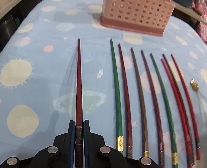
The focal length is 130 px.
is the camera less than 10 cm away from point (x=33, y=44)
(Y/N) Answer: N.
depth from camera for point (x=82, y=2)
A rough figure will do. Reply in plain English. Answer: Roughly 40 cm from the viewpoint.
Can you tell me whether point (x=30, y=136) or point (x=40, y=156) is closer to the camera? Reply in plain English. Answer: It looks like point (x=40, y=156) is nearer.
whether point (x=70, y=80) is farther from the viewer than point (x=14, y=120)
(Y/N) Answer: Y.
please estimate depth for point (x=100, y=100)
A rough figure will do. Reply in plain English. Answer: Estimated at 19 cm.
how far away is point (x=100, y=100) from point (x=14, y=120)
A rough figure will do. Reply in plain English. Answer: 13 cm
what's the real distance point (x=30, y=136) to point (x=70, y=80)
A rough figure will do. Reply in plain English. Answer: 10 cm
